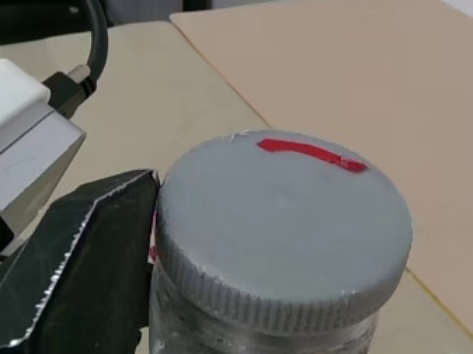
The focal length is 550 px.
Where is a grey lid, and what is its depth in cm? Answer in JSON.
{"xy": [287, 242], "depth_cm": 8.2}
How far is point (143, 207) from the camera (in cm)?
8.5
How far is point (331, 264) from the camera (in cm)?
8.4
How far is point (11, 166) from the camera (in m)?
0.11
